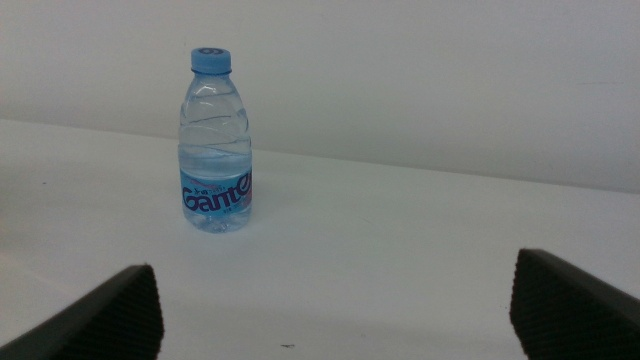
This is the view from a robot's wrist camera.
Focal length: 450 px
[request] Which lies at a shorter distance from the camera: the spot at pixel x=31, y=267 or the spot at pixel x=608, y=318? Return JSON.
[reply] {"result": "spot at pixel x=608, y=318"}
[request] What's the range from the camera to the spot at pixel x=115, y=25? Measure in cm. Return JSON.
[reply] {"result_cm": 59.6}
[request] Distance of the spot at pixel x=86, y=199 from the lens? Measure in cm. Return JSON.
[reply] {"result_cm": 46.6}
